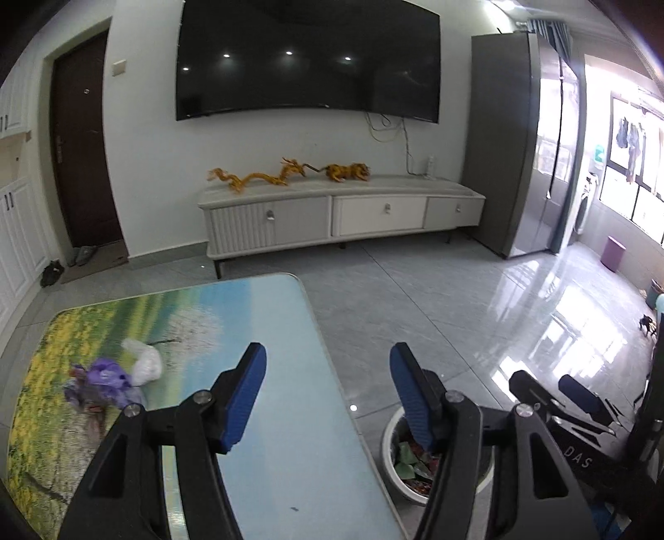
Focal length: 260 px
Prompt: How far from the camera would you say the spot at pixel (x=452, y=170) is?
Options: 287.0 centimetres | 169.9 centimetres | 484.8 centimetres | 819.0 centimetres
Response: 169.9 centimetres

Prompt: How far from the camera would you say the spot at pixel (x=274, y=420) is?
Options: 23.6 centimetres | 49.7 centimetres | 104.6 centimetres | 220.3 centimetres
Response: 23.6 centimetres

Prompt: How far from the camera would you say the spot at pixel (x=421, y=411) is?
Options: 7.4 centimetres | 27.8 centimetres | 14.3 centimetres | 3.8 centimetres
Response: 7.4 centimetres

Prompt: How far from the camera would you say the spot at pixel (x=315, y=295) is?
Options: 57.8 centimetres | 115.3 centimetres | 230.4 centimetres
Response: 115.3 centimetres

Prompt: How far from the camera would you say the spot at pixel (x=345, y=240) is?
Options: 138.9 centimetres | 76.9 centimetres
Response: 138.9 centimetres

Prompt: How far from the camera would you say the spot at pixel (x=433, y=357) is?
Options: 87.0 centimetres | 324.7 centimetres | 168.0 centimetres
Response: 87.0 centimetres

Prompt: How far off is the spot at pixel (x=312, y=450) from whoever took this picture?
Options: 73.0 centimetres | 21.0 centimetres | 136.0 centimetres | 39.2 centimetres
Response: 21.0 centimetres

